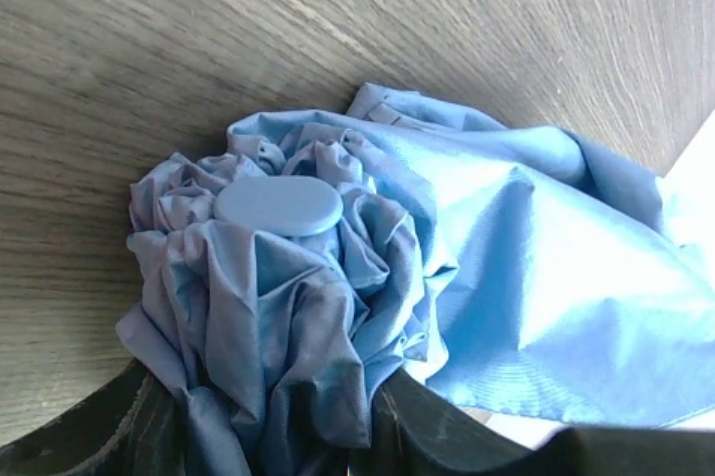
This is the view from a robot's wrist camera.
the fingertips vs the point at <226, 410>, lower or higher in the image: higher
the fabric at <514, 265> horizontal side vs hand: right
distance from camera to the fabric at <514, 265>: 15 cm
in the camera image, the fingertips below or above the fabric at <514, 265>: below
